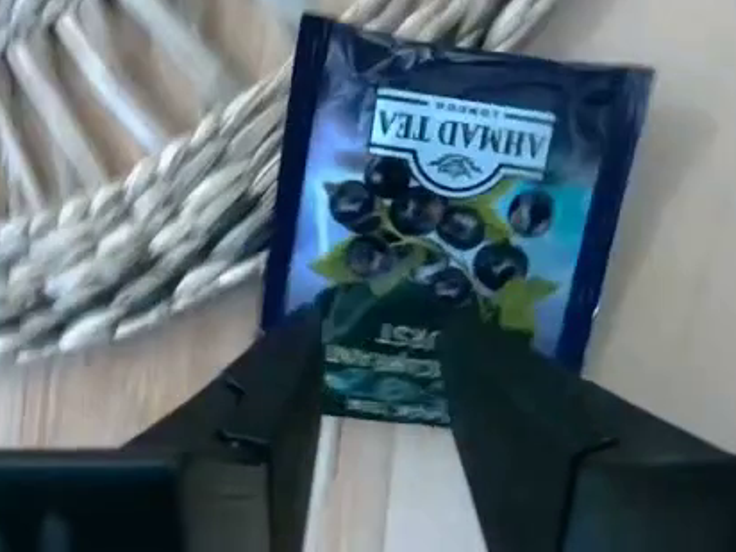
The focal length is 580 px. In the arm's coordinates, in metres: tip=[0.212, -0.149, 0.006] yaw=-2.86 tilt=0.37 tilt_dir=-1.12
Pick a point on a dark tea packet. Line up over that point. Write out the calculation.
Dark tea packet: pixel (451, 215)
Going straight down, the gripper lands at: (391, 336)
Gap right in the picture ≈ 0.011 m
Gap up in the picture ≈ 0.023 m
Picture right, in the arm's axes = (cos(yaw), sin(yaw)) = (cos(-2.86), sin(-2.86)) = (-0.961, -0.278)
Picture up, in the arm's axes = (-sin(yaw), cos(yaw)) = (0.278, -0.961)
Move = gap right × picture right + gap up × picture up = 0.011 × (-0.961, -0.278) + 0.023 × (0.278, -0.961) = (-0.004, -0.025) m
Target = tip + move = (0.212, -0.149) + (-0.004, -0.025) = (0.208, -0.174) m
Length of the move = √((-0.004)² + (-0.025)²) = 0.025 m
Already lined up (within 0.02 m)? 0.025 ≥ 0.02, so no
